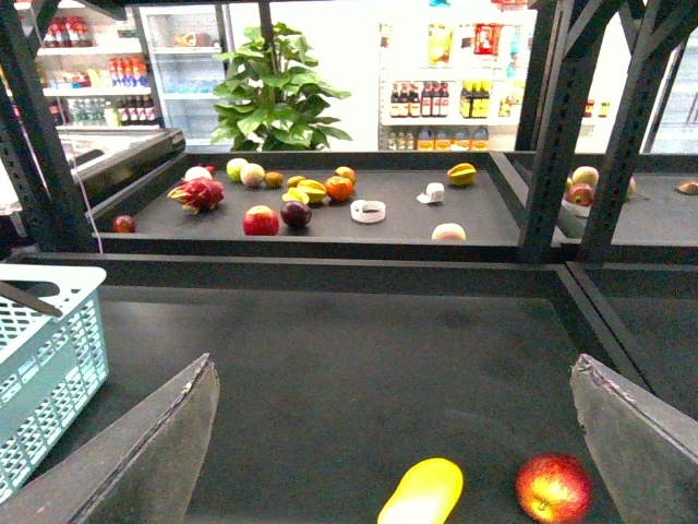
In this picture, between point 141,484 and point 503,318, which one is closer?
point 141,484

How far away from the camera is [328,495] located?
0.546 metres

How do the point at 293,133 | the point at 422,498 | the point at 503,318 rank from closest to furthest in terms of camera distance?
the point at 422,498 → the point at 503,318 → the point at 293,133

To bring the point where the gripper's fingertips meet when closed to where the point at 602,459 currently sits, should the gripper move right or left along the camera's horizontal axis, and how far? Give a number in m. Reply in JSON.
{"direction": "right", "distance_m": 0.043}

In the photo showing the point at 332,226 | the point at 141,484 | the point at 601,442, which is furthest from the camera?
the point at 332,226

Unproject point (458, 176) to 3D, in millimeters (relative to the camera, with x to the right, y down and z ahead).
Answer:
(357, -297, 1421)

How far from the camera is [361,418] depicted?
0.647m

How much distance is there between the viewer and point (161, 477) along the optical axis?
0.074m

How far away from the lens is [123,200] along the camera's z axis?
1265 millimetres

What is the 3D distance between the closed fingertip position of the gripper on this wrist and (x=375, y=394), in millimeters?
613

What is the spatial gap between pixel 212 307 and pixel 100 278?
304mm

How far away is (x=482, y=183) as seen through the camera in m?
1.458

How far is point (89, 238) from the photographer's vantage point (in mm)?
1021

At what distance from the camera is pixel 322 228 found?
120.2 cm

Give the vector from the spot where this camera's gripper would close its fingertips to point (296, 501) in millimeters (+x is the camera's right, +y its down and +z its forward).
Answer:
(-75, 271, 440)

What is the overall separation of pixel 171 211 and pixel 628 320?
122.0 centimetres

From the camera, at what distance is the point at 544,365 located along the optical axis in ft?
2.394

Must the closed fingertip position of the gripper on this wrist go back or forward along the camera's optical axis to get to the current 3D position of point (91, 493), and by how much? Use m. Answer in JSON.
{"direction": "back", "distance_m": 0.041}

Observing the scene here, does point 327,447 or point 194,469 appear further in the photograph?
point 327,447

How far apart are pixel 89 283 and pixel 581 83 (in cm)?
81.9

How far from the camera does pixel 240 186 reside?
4.908ft

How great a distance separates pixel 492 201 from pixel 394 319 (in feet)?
2.191

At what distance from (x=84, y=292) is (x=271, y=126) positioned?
190.9cm

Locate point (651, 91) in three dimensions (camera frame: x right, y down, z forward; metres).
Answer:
(0.513, -0.299, 0.730)

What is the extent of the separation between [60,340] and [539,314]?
2.650 feet

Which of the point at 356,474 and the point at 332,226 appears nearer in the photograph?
the point at 356,474

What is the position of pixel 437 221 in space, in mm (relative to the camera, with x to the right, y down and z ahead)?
(247, -129, 1218)
